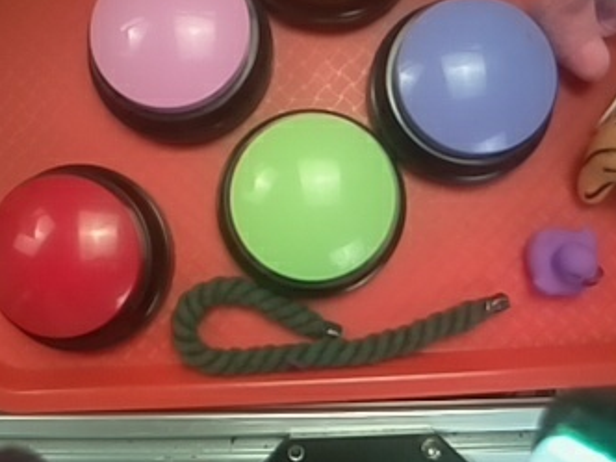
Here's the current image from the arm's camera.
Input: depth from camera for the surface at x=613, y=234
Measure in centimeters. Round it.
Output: The surface at x=613, y=234 sits about 30cm away.
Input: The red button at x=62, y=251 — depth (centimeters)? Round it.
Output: Its depth is about 26cm.
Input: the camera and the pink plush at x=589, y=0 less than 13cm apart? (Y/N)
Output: N
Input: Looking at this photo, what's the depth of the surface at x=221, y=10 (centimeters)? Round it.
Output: Its depth is about 27cm.
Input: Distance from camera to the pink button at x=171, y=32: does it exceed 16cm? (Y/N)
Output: Y
